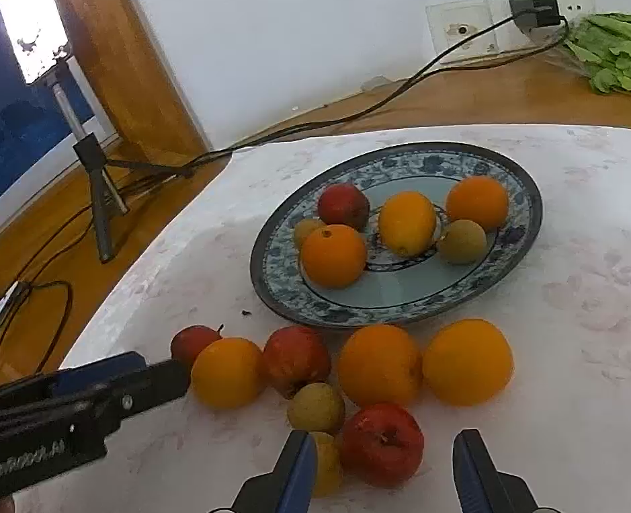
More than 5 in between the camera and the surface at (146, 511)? Yes.
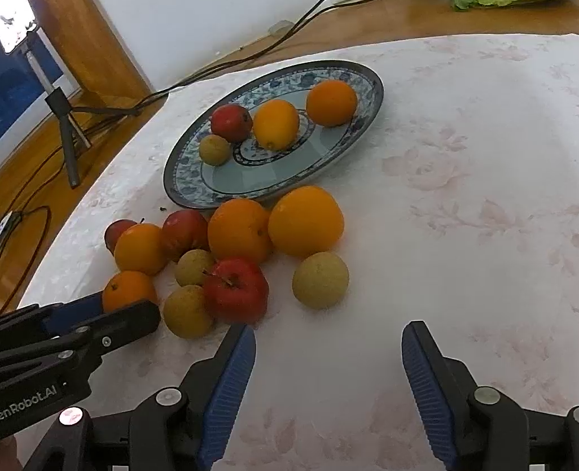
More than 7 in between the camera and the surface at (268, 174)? Yes.
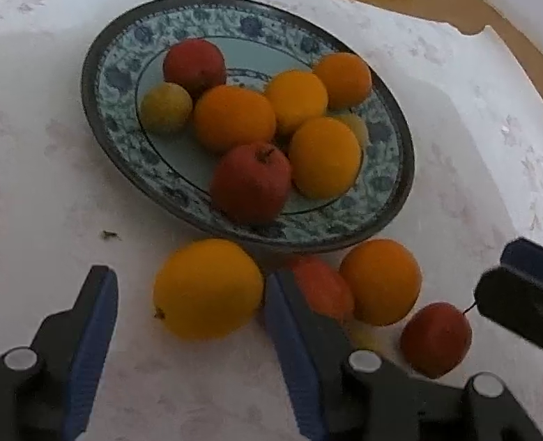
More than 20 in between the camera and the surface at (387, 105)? No.
